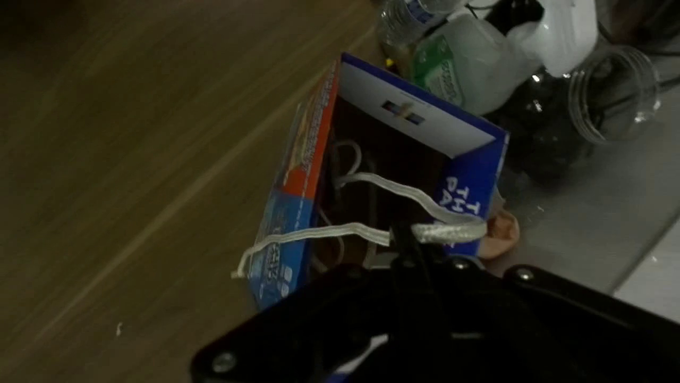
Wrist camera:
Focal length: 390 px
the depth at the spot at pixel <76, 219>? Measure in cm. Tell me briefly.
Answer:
46cm or so.
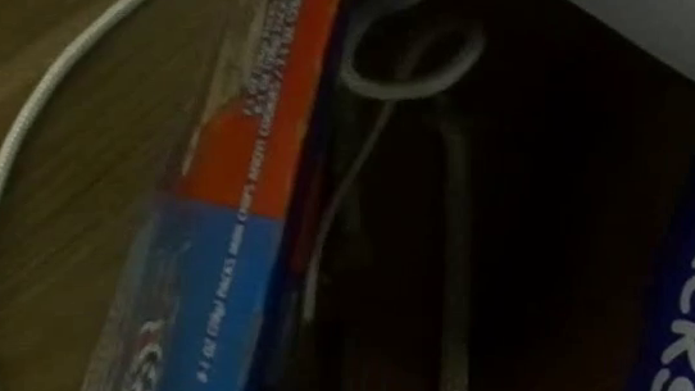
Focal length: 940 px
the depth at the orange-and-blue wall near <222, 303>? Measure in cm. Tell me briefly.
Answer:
20cm or so.
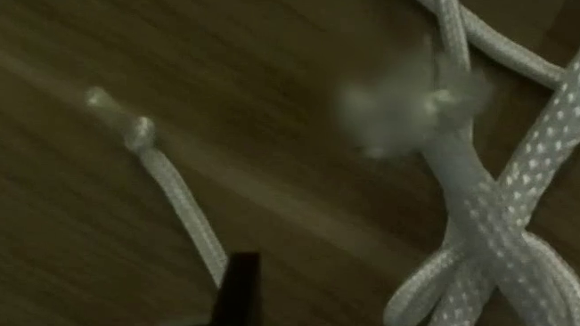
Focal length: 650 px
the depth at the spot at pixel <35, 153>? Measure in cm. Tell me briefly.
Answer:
20cm or so.
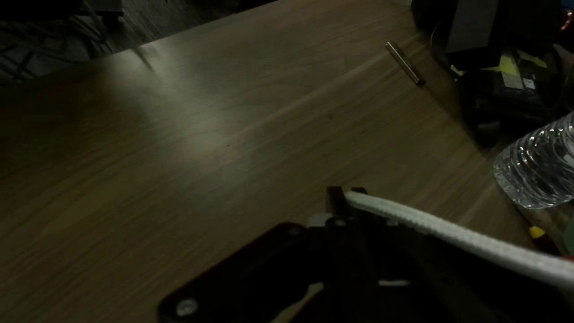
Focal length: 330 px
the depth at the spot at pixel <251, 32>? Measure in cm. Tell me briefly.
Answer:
33cm or so.
